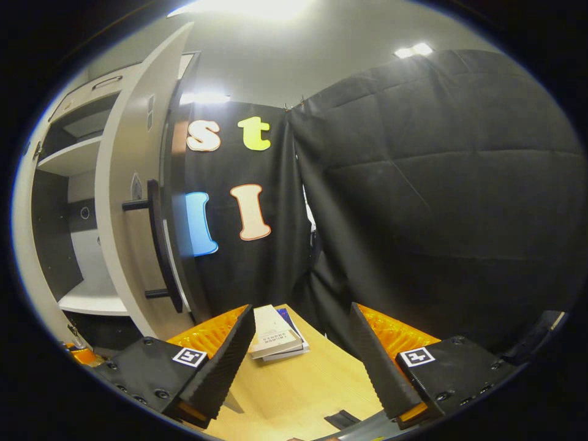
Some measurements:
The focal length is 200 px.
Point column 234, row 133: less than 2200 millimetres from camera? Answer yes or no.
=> Yes.
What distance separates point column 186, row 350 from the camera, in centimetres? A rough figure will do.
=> 6 centimetres.
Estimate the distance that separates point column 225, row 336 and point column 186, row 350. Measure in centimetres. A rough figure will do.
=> 3 centimetres.
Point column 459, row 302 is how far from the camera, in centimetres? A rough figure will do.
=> 40 centimetres.
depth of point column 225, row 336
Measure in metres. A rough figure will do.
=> 0.09 metres.
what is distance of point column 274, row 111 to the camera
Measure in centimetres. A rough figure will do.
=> 108 centimetres.
